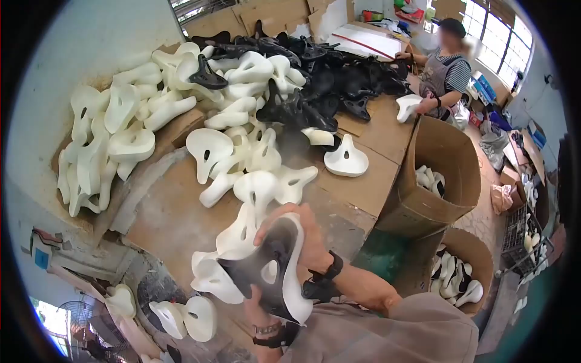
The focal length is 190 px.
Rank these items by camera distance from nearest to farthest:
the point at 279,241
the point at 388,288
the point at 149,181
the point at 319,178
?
the point at 279,241
the point at 388,288
the point at 149,181
the point at 319,178

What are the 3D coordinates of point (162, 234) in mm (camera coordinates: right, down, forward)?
(-645, 272, 756)

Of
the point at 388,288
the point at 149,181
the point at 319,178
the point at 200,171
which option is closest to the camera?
the point at 388,288

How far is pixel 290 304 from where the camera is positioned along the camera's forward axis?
26.9 cm

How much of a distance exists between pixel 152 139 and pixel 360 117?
3.872ft

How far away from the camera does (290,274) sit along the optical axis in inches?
10.73

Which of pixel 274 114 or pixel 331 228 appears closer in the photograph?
pixel 331 228

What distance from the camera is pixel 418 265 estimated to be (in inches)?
35.92

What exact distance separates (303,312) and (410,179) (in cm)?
90.4

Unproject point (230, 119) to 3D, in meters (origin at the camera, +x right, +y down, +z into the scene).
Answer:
(-0.275, -0.295, 0.817)

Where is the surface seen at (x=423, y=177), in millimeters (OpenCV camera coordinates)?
(1081, -33, 1209)

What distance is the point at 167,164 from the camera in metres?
0.720

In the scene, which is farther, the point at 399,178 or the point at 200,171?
the point at 399,178

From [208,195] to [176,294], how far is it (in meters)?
0.557

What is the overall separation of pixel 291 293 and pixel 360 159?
0.816 m

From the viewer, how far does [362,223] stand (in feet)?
2.615

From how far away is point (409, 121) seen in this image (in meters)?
1.047

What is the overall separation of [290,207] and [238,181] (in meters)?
0.609

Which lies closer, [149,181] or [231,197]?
[149,181]

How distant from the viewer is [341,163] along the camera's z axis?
3.023 ft

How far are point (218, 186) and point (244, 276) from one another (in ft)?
1.475

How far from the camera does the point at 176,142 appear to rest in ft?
2.236

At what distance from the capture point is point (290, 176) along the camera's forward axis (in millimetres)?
889
